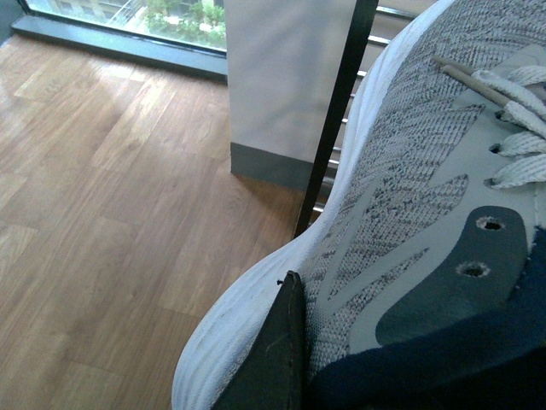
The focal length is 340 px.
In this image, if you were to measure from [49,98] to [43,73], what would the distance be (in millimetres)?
115

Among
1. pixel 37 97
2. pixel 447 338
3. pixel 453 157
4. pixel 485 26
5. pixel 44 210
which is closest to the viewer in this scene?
pixel 447 338

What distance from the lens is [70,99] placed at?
0.994m

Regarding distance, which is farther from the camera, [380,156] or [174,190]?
[174,190]

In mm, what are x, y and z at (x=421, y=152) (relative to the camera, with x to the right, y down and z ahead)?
(41, -16, 93)

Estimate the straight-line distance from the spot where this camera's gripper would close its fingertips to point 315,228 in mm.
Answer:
32

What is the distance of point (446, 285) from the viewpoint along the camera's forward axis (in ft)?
0.228

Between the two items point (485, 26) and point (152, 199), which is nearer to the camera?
point (485, 26)

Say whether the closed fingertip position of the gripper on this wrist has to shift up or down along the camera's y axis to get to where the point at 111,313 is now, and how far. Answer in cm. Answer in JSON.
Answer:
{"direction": "down", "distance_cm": 18.1}

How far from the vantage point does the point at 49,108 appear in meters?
0.970

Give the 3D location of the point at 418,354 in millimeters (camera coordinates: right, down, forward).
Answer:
(28, 28, 64)

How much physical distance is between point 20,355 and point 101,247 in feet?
0.778

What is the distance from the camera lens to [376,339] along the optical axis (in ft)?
0.221

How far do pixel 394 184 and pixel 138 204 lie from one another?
0.798 meters

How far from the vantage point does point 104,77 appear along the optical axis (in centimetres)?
104.9

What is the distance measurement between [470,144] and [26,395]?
2.493ft

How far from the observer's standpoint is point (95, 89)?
1.019m

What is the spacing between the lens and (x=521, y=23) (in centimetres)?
11.8

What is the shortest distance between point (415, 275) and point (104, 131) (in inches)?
40.29

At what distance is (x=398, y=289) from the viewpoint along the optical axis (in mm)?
72

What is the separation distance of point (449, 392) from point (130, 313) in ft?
2.283

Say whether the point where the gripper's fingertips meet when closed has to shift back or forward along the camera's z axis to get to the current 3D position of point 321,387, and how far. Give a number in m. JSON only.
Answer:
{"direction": "back", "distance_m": 0.036}

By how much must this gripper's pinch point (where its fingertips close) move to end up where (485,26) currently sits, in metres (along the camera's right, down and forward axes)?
(0.068, -0.087, 0.019)

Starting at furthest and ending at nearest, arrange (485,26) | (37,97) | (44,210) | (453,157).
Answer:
(37,97) → (44,210) → (485,26) → (453,157)

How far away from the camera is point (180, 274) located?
2.338 feet

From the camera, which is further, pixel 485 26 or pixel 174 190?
pixel 174 190

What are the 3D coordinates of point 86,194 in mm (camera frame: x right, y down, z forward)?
(-448, -36, 817)
